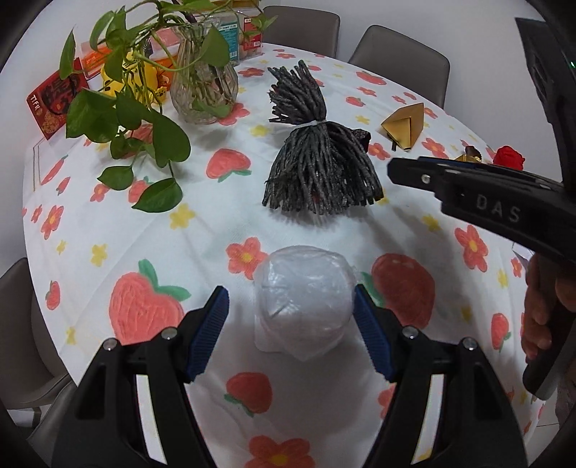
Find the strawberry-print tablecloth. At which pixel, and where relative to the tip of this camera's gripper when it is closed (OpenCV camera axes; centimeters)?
(144, 234), offset (-13.7, -3.4, 4.7)

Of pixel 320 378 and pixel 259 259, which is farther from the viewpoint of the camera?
pixel 259 259

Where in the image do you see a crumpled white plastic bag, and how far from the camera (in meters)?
(306,302), 0.099 meters

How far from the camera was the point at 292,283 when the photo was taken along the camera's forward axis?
10.2 centimetres

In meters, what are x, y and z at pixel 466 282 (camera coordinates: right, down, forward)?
(0.199, 0.055, 0.183)

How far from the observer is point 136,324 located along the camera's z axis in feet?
0.456

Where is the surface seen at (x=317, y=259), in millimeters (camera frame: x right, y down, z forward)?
(14, 13, 110)

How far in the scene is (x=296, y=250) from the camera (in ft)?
0.374

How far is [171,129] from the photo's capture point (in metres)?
0.149

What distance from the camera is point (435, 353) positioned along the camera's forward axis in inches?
2.54

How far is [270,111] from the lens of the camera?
0.940 feet

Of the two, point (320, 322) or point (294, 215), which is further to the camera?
point (294, 215)

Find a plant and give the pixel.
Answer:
[203, 86]

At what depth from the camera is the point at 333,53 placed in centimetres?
70.1

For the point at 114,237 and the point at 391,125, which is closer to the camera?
the point at 114,237

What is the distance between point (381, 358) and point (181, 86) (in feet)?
1.043

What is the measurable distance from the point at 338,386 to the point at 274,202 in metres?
0.159

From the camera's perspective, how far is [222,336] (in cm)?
14.6

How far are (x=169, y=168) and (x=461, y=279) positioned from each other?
1.155ft

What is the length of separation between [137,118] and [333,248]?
25.1 centimetres
